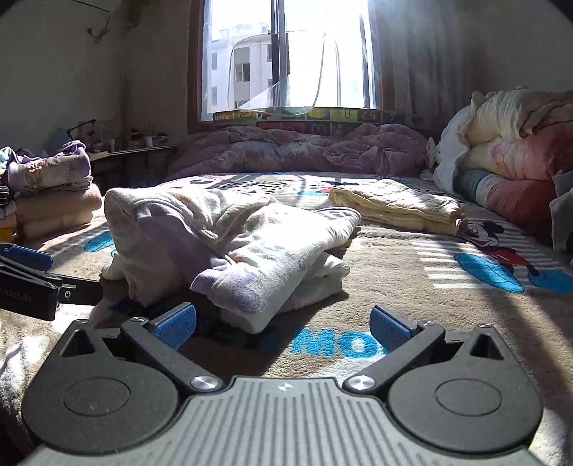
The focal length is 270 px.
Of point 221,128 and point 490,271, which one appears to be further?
point 221,128

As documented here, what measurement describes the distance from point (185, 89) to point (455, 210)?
2.106 m

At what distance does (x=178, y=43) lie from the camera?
1.645 meters

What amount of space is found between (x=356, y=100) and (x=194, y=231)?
1.814m

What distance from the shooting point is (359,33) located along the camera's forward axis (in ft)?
4.766

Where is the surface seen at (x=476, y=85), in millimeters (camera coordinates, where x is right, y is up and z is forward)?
(1323, 1072, 1225)

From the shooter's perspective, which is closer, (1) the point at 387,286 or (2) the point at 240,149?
(1) the point at 387,286

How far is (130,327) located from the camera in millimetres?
78

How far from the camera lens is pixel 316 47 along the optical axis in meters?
1.511

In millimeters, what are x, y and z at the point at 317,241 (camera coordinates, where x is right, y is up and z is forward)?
(33, 1, 260)

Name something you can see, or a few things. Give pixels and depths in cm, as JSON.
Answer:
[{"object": "garment", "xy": [229, 251], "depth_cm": 24.4}]

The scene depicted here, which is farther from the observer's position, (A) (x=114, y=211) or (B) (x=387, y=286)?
(B) (x=387, y=286)

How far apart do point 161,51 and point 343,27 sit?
1.508 metres

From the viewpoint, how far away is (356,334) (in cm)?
19.2

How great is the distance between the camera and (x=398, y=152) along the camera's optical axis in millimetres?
1271

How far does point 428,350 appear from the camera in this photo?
70mm

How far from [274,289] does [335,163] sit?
132.1 cm

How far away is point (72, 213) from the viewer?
1.597 feet
